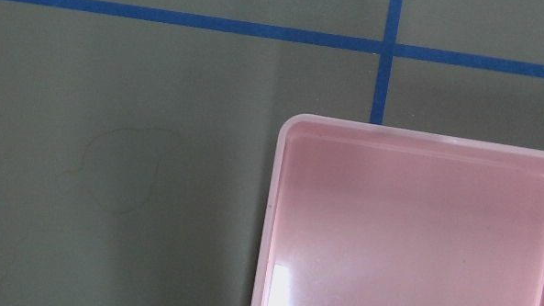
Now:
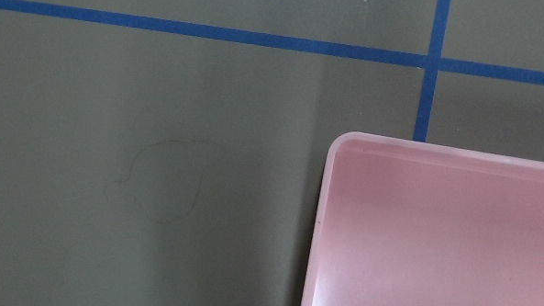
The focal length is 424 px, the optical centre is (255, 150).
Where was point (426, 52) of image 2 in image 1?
[381, 38]
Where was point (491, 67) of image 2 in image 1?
[444, 53]
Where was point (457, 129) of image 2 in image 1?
[412, 114]
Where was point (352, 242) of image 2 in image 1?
[310, 228]
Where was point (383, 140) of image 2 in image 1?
[333, 121]
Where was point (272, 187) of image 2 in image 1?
[230, 174]
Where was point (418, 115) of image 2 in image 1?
[374, 100]
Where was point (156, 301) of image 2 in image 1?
[111, 294]
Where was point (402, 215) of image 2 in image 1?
[359, 200]
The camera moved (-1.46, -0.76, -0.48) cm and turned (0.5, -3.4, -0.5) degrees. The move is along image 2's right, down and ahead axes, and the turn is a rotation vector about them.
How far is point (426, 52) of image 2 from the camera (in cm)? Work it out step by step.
Match in image 1: (381, 38)
Lens distortion: small
Corrected for the turn = (381, 38) rotated by (-0.5, 3.4, 0.5) degrees = (410, 41)
Shift in x = 410 - 426 = -16 px
Pixels from centre = 410 - 255 = 155 px
Depth = (focal length * move right - pixels from centre * move ahead) / shift = (424 * (-1.46) - 155 * (-0.48)) / (-16) = (-619.04 - (-74.4)) / (-16) = -544.64 / (-16) = 34.0 cm
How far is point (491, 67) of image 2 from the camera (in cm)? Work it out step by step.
Match in image 1: (444, 53)
Lens distortion: small
Corrected for the turn = (444, 53) rotated by (-0.5, 3.4, 0.5) degrees = (475, 56)
Shift in x = 475 - 491 = -16 px
Pixels from centre = 475 - 255 = 220 px
Depth = (focal length * move right - pixels from centre * move ahead) / shift = (424 * (-1.46) - 220 * (-0.48)) / (-16) = (-619.04 - (-105.6)) / (-16) = -513.44 / (-16) = 32.1 cm
